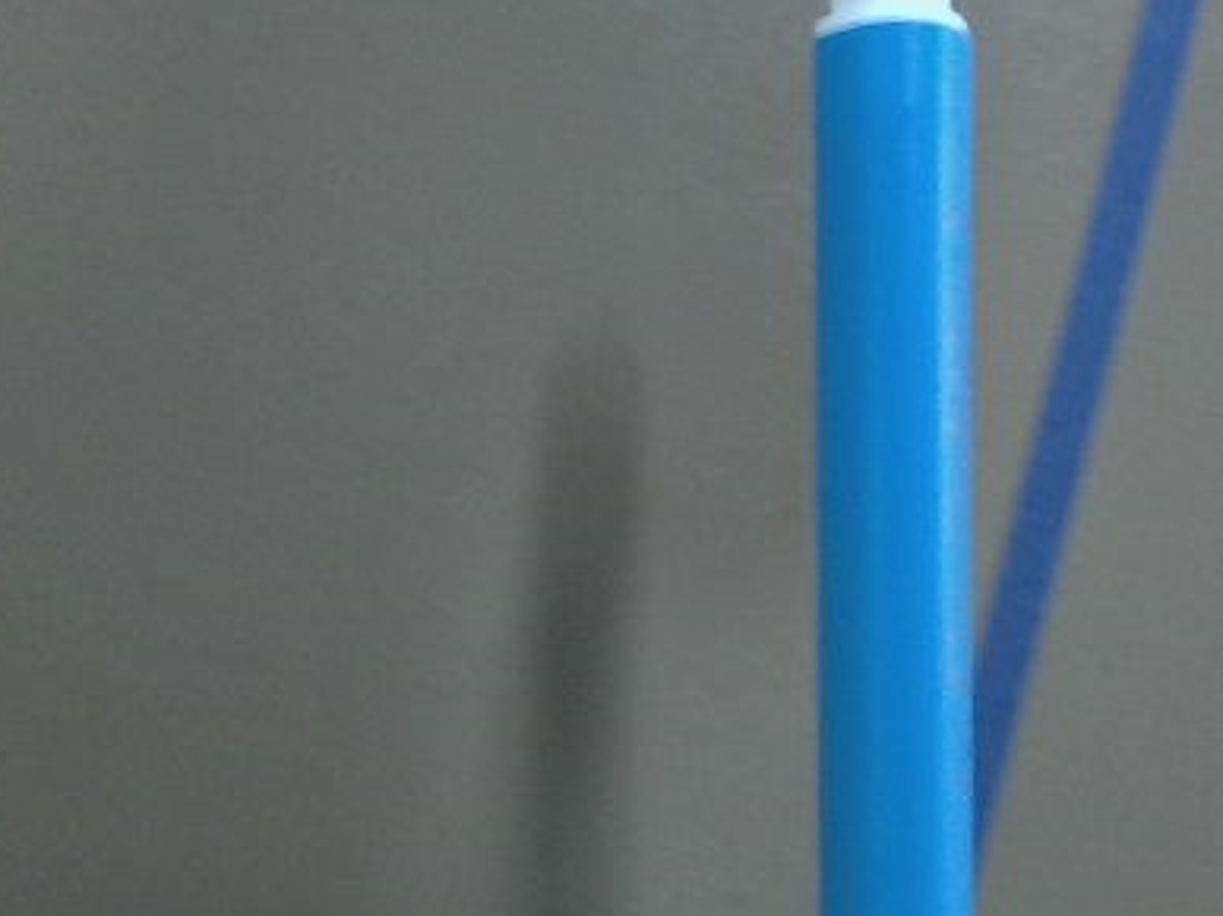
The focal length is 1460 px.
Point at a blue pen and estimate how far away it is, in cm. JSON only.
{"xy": [895, 74], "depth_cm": 12.9}
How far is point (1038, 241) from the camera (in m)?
0.249
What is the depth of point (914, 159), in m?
0.129
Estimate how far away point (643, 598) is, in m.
0.239
